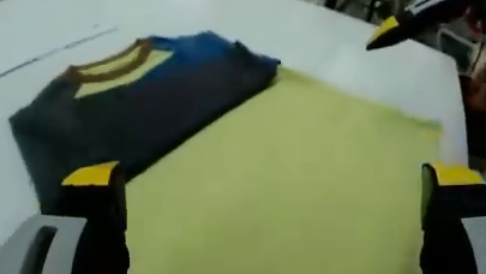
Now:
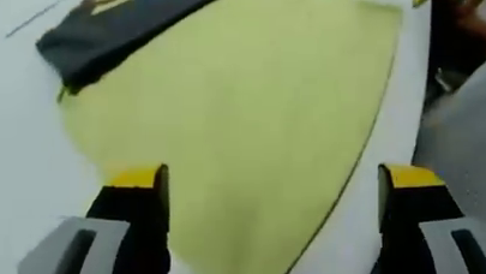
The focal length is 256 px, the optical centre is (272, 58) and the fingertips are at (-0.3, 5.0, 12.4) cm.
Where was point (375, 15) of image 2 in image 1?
[414, 134]
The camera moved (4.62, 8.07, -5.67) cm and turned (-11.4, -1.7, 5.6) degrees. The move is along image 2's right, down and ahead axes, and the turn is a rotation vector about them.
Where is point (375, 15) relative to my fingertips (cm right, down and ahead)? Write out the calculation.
In image 1: (414, 134)
Lens distortion: too large to triangulate
Estimated depth: about 32.5 cm
Right of the camera: about 14.0 cm
Down from the camera: about -5.9 cm
Offset = (right, down, depth) - fingertips = (14.0, -5.9, 32.5) - (-0.3, 5.0, 12.4) = (14.3, -10.9, 20.1) cm
If I closed now, would that point be between the fingertips? no
